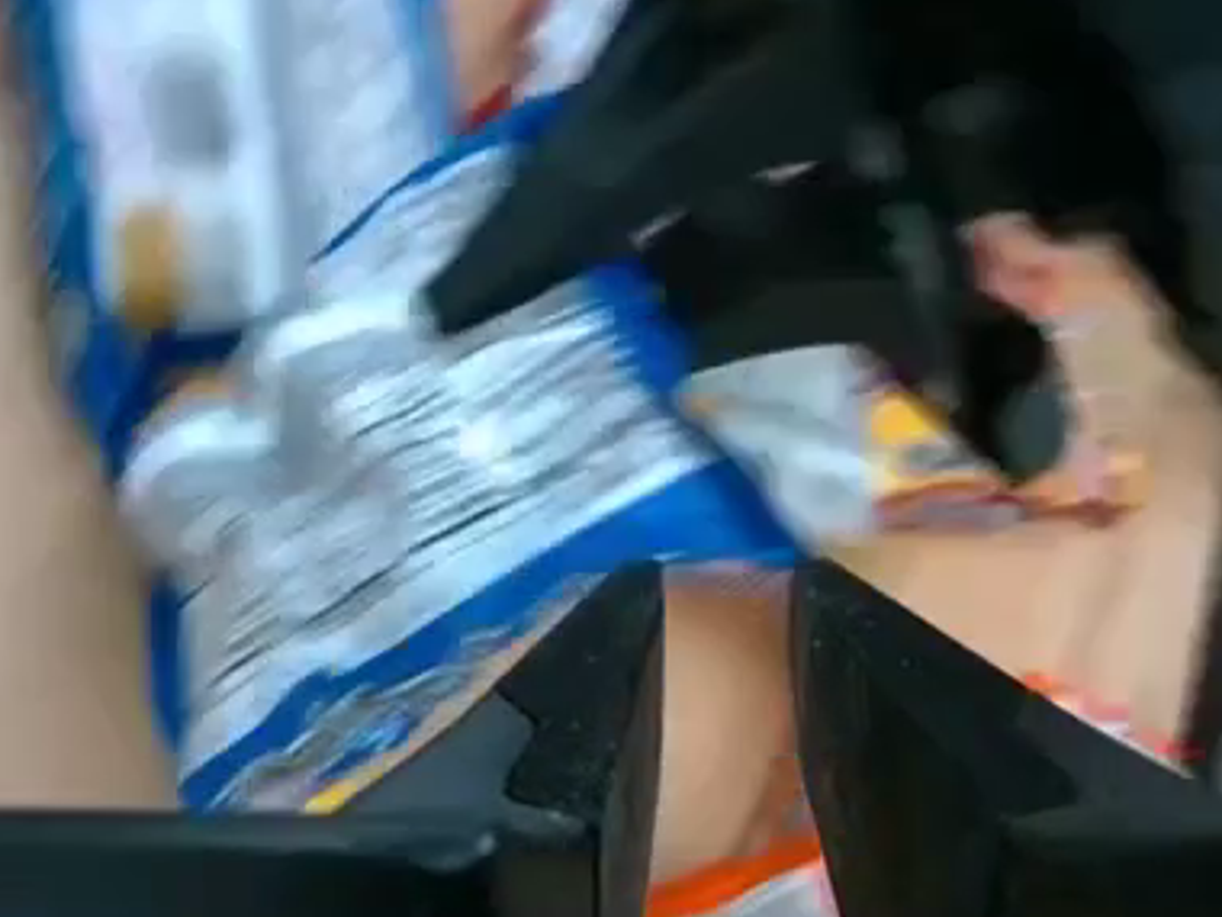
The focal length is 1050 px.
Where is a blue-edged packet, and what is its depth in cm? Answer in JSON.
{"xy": [381, 500], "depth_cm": 17.1}
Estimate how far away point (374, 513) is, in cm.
17.1
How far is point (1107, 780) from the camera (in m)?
0.06
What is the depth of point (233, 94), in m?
0.26
